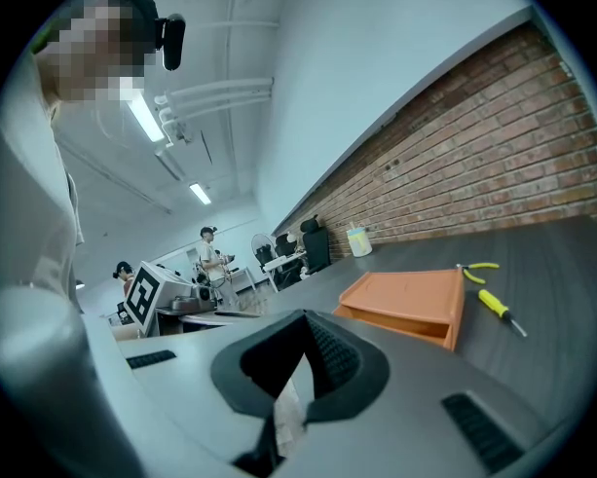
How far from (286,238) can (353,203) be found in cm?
133.4

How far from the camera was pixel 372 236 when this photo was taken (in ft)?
3.56

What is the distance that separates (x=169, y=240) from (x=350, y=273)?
5.06 meters

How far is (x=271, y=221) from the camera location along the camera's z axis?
366.3 centimetres

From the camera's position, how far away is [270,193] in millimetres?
2820

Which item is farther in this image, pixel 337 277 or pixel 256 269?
pixel 256 269

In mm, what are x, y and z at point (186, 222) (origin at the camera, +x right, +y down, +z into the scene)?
(-3386, -505, 3873)

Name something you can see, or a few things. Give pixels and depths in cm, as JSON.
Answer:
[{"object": "box", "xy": [405, 296], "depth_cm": 22.4}]

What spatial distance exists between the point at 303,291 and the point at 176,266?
4.82 meters

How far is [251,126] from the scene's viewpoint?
2037 millimetres

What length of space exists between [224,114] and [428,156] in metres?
2.57

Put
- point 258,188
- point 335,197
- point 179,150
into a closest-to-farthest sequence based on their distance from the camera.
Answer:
point 335,197 < point 179,150 < point 258,188

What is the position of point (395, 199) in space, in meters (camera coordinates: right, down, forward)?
(0.597, -0.248, 0.789)

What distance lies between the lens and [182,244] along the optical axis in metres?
3.77

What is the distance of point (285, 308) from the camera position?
1.870 ft

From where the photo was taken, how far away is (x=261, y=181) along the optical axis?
10.087 ft

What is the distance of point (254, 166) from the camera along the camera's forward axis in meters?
3.18

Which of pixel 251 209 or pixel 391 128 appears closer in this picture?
pixel 391 128
